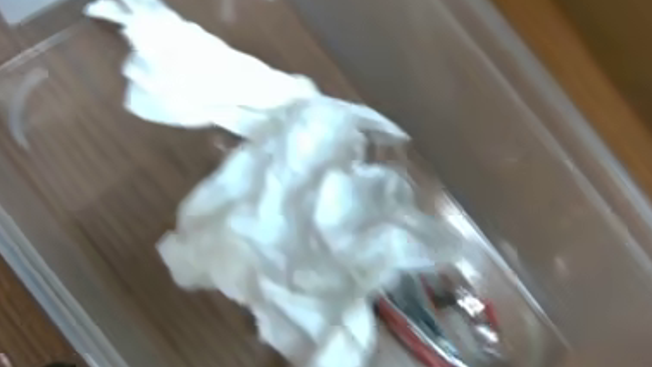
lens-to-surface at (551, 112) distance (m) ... 0.219
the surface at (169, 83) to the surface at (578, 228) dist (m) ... 0.197
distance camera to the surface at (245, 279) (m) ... 0.245
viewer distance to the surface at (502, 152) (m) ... 0.250
